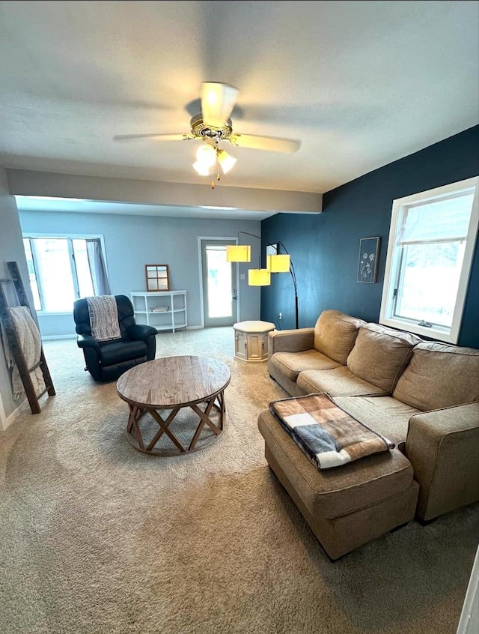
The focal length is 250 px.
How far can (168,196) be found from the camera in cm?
304

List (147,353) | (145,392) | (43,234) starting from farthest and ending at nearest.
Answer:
(43,234) → (147,353) → (145,392)

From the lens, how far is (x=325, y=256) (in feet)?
11.8

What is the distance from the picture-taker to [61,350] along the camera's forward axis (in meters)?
4.45

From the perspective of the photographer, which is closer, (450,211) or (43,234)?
(450,211)

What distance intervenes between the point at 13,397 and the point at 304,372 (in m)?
2.89

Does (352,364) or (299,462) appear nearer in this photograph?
(299,462)

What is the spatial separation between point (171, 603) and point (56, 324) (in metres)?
5.22

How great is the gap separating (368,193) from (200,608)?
355 cm

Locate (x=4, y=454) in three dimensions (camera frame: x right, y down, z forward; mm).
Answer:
(-1862, 1086, 2004)

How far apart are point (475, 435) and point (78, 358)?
4712 mm

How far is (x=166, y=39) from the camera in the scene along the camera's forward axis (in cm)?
105

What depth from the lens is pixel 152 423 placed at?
94.7 inches

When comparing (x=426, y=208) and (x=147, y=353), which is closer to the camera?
(x=426, y=208)

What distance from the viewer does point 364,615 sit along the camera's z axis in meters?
1.08

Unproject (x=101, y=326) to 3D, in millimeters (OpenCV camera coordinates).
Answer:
(-1922, 130, 3525)

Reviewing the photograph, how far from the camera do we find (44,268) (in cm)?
482

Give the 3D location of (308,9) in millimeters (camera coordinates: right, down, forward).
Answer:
(250, -1109, 914)

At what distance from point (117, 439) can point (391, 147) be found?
343cm

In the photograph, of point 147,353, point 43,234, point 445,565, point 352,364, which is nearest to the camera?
point 445,565

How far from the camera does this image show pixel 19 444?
2.11 meters

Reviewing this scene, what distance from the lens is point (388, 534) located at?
142 cm

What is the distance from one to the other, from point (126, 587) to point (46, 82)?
255 cm
